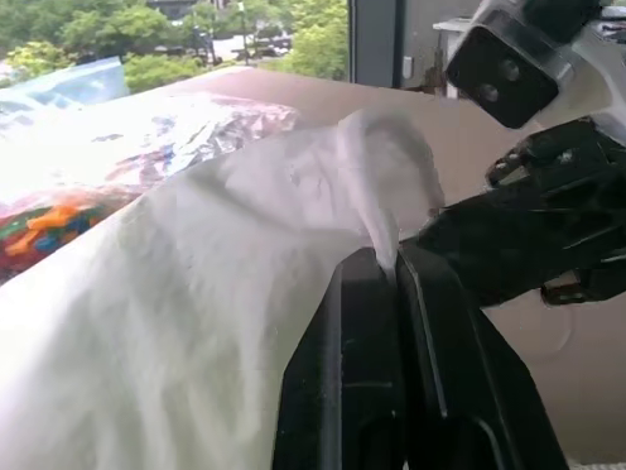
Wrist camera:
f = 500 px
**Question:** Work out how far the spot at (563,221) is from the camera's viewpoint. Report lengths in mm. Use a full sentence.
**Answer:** Looking through the camera, the spot at (563,221) is about 155 millimeters away.

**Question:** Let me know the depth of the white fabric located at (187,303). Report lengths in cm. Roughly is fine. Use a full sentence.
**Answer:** The estimated depth of the white fabric located at (187,303) from the camera is 11 centimeters.

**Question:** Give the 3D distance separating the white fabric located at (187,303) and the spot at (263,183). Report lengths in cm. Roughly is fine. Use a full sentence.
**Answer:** The distance separating the white fabric located at (187,303) and the spot at (263,183) is roughly 4 centimeters.

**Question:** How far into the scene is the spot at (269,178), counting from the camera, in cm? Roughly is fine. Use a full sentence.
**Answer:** Looking through the camera, the spot at (269,178) is about 13 centimeters away.

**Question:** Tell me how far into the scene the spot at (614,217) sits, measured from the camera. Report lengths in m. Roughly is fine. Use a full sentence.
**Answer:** The spot at (614,217) has a depth from the camera of 0.16 meters.

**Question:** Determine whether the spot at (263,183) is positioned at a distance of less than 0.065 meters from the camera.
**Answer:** No.

